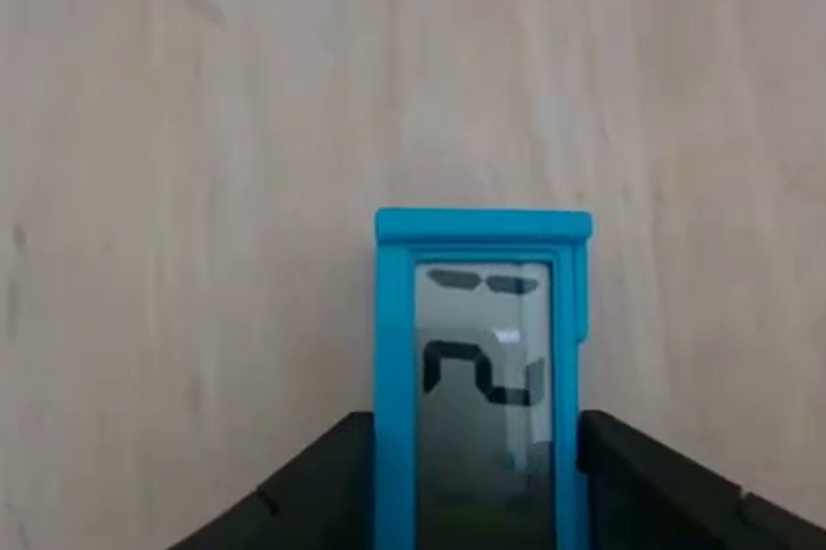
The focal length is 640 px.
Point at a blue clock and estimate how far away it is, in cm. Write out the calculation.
Pixel: (481, 318)
Edges: (375, 412), (576, 412)
Size in the image = 576 − 375 = 201 px
Actual size ≈ 3.1 cm
Distance = focal length × actual size / size in the image = 640 × 3.1 / 201 = 9.9 cm
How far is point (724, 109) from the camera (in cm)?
12.0
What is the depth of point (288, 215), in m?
0.117
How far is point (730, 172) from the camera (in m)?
0.118
